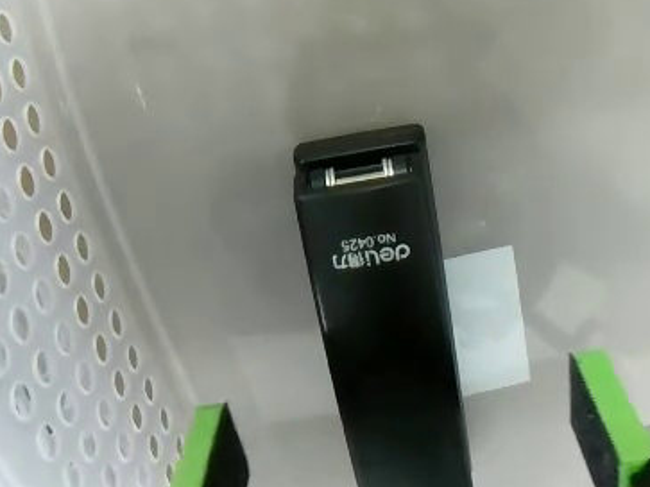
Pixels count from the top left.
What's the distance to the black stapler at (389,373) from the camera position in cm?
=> Around 15.5 cm
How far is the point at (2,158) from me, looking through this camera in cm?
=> Around 13.6 cm
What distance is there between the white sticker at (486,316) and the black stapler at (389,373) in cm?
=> Around 4.6 cm
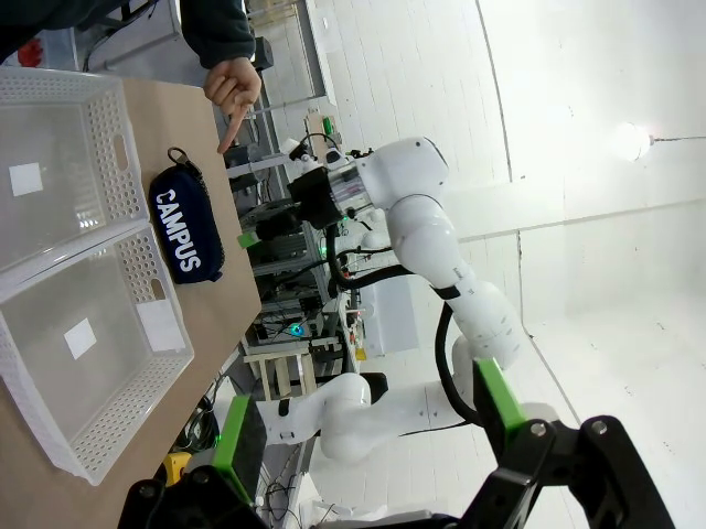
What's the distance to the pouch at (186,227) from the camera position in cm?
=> Around 63.1 cm
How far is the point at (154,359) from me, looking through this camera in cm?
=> Around 56.3 cm
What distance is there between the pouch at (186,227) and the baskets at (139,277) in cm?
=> Around 13.1 cm
